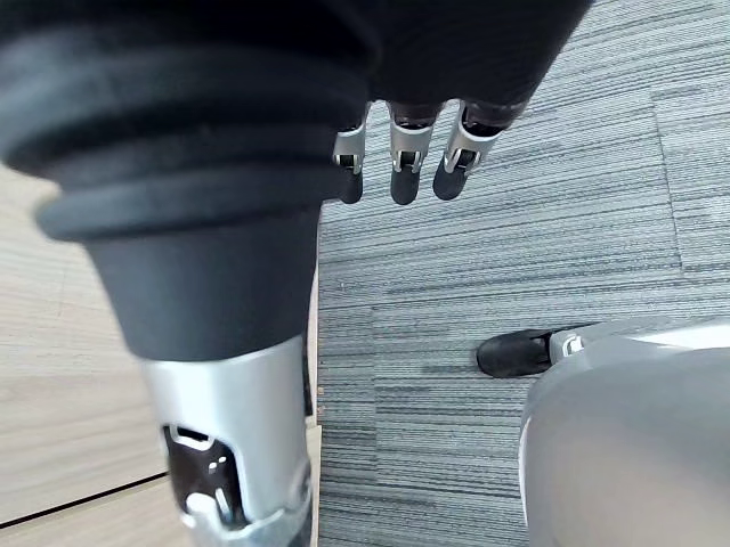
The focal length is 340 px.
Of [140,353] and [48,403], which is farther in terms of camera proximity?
[48,403]

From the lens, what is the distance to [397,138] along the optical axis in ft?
0.49

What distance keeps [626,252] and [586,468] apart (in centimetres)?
52.8

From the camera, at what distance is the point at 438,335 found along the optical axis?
61.0cm

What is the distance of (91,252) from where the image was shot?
2.19 inches

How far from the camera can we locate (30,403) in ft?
0.82

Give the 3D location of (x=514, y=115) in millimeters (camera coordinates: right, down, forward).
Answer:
(49, -53, 106)

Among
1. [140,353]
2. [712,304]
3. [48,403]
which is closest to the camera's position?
[140,353]

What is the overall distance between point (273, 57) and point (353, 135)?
0.290 feet

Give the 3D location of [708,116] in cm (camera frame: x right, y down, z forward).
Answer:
(55.0, -26.6, 51.7)

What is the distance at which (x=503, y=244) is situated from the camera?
1.960 feet

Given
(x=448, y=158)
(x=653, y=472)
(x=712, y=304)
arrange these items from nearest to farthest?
1. (x=653, y=472)
2. (x=448, y=158)
3. (x=712, y=304)

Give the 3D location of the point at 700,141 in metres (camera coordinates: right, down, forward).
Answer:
(0.533, -0.224, 0.515)

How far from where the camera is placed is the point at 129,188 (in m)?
0.05

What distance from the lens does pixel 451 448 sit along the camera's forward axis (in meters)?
0.57

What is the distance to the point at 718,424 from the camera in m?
0.11

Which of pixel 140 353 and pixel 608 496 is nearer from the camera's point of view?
pixel 140 353

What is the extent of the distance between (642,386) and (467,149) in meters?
0.11

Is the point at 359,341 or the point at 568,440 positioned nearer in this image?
the point at 568,440

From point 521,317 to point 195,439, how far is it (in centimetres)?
58.9

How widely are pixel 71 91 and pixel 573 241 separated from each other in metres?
0.65

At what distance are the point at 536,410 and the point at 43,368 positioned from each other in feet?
1.10

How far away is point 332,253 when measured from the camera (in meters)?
0.72
